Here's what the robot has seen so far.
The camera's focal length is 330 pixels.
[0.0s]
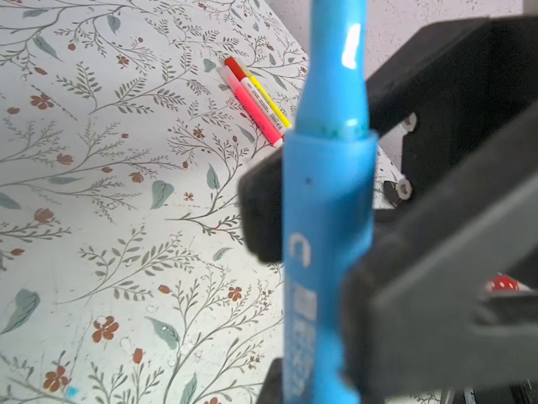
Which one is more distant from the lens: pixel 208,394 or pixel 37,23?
pixel 37,23

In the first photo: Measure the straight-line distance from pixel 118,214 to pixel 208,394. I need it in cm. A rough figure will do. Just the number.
16

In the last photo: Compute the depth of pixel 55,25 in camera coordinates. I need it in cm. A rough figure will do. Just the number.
38

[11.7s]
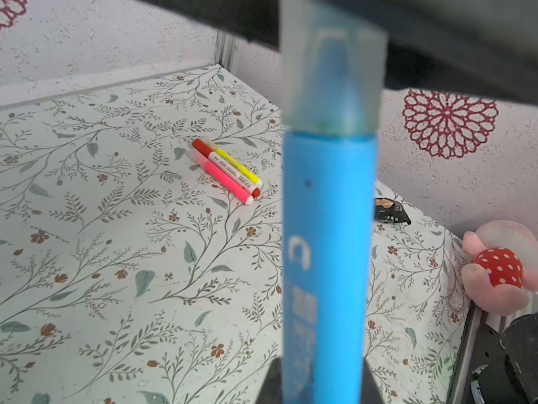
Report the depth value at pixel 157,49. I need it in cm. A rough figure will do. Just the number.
73

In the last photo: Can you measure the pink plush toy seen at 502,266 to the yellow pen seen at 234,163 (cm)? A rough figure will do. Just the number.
45

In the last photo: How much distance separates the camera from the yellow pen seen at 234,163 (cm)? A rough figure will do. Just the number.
57

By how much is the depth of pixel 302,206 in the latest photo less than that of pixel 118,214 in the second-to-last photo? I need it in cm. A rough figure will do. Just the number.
26

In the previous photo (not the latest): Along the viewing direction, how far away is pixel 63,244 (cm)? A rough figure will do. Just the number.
28

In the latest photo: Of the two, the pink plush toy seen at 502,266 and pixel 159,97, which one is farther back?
pixel 159,97

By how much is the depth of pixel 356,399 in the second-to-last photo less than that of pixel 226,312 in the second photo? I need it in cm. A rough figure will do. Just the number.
35

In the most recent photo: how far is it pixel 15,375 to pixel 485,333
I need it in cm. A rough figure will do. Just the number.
55

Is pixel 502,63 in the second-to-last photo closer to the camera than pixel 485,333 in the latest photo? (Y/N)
Y

